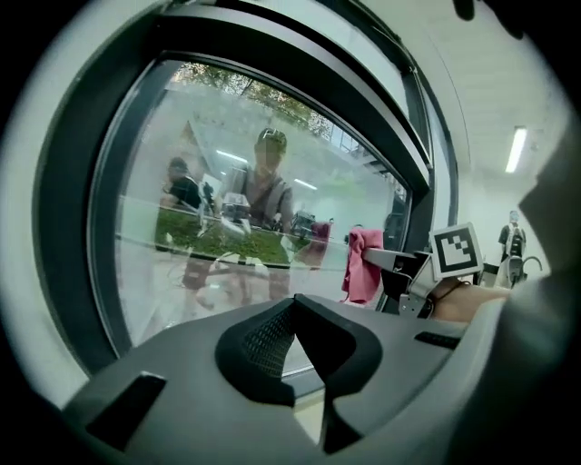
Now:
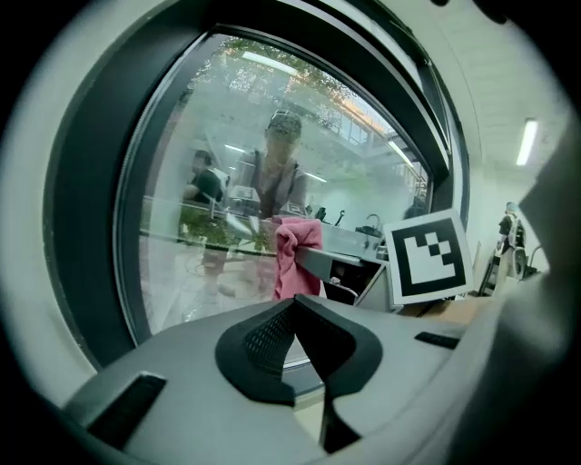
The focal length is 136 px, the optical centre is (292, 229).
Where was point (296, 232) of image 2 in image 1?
moved
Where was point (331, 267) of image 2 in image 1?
moved
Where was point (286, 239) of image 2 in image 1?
moved
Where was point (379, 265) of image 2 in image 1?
on the gripper
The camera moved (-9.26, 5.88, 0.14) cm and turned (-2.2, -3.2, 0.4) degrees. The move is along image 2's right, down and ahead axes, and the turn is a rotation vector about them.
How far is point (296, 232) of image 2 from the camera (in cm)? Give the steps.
Match in image 1: it moved, so can't triangulate
Estimated depth ~ 17.2 cm
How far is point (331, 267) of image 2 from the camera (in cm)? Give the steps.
Match in image 1: it moved, so can't triangulate
Estimated depth ~ 13.7 cm
